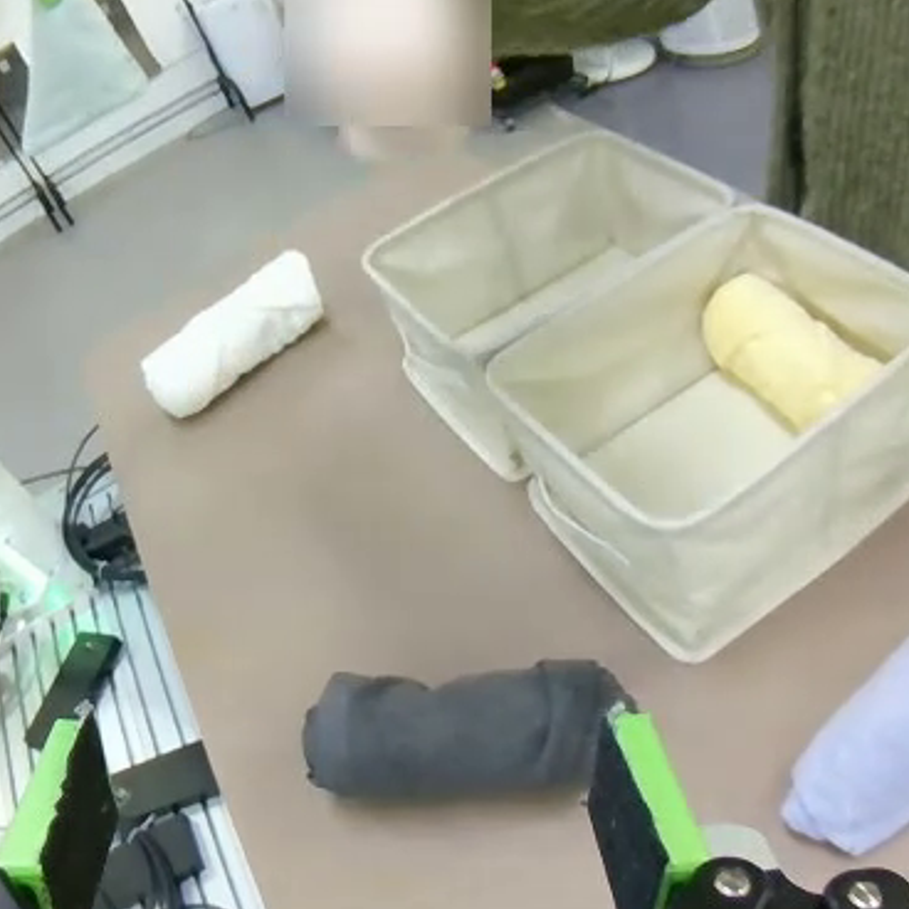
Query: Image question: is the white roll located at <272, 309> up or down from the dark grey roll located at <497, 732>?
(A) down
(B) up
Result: B
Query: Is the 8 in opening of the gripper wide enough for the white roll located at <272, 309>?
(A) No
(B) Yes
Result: B
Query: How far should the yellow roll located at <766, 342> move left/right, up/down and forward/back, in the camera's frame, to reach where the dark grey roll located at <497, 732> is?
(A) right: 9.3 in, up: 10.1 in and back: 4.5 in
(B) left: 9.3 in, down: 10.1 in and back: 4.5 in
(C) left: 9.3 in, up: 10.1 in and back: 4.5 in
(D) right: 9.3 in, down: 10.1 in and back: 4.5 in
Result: B
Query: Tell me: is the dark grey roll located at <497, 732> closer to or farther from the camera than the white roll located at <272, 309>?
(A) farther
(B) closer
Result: B
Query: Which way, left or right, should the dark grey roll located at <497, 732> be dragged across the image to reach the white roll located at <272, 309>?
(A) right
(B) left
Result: B
